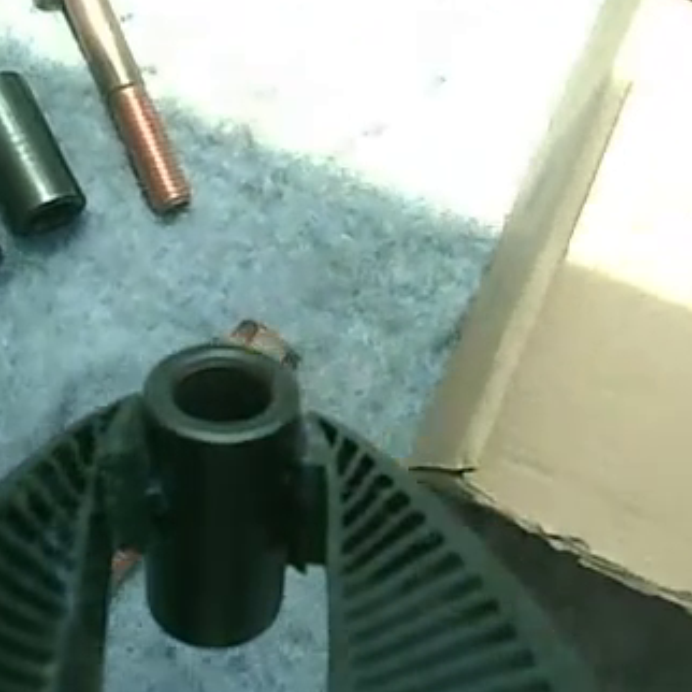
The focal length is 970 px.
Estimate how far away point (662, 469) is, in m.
0.209
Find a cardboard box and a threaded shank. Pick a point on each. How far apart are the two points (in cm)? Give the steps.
Cardboard box: pixel (686, 390), depth ≈ 21.3 cm
Threaded shank: pixel (138, 121), depth ≈ 22.0 cm
Offset in the image plane ≈ 13.5 cm
Depth offset = 22.0 − 21.3 = 0.7 cm
Total distance = √(offset in the image plane² + depth offset²) = √(13.5² + 0.7²) = 13.5 cm
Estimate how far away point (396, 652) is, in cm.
8.4
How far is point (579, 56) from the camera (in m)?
0.230
